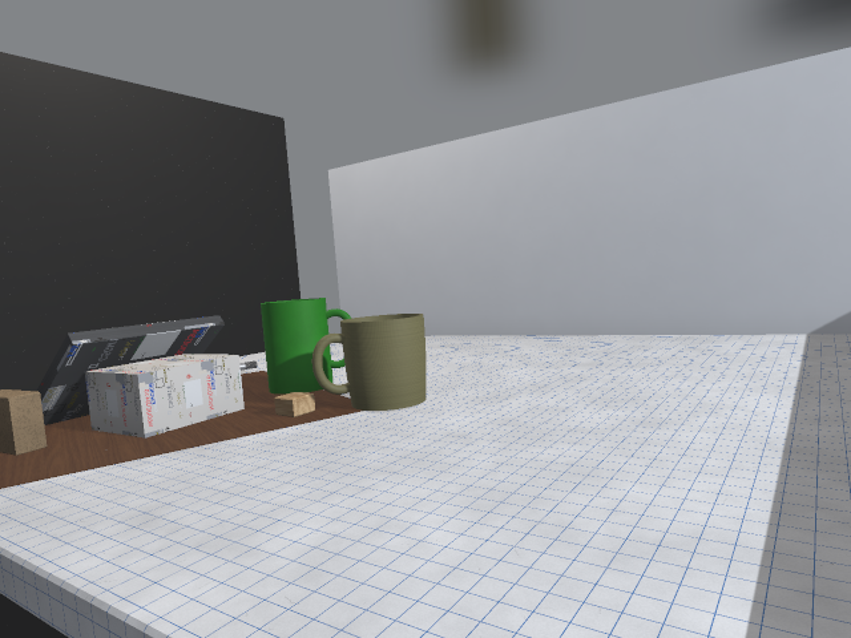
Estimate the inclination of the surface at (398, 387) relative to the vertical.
about 5 deg
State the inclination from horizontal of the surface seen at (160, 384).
about 90 deg
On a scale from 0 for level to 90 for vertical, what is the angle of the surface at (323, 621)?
about 0 deg
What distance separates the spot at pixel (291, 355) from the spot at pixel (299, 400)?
about 128mm
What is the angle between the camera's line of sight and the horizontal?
about 4 deg
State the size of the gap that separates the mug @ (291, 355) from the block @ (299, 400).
about 89mm
